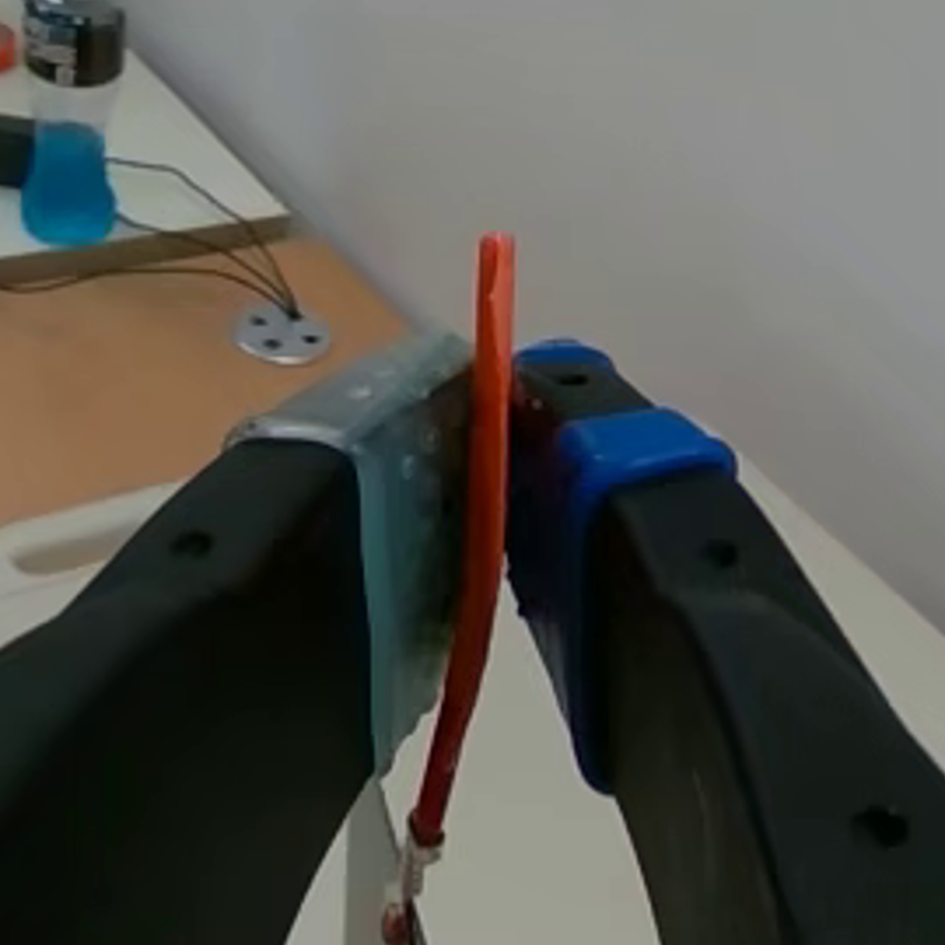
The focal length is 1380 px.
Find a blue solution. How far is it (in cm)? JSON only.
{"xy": [68, 204], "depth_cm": 103.4}
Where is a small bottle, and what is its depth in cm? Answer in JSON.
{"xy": [75, 22], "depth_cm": 94.1}
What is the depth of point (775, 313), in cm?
79.9
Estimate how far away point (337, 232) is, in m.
1.135
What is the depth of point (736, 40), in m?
0.776
